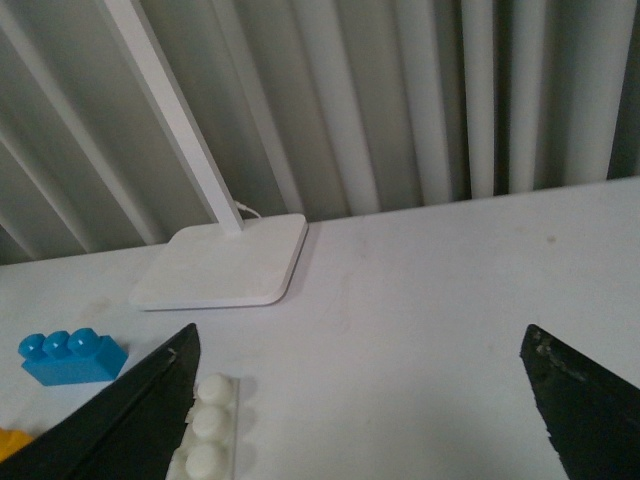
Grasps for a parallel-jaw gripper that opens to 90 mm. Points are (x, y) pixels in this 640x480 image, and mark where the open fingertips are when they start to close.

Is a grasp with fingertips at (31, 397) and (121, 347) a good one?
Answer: No

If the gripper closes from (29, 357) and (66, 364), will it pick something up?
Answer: No

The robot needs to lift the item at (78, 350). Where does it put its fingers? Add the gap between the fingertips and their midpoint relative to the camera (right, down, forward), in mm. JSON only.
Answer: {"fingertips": [[31, 381], [117, 331]], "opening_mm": 90, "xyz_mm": [-255, 115, 412]}

